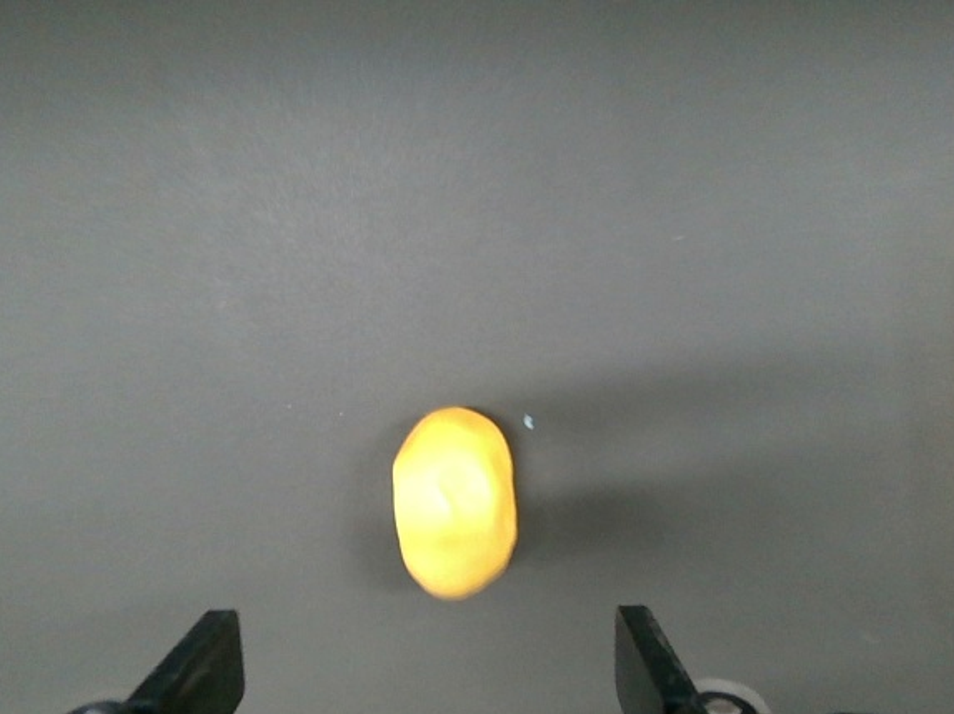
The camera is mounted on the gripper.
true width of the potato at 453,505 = 6 cm
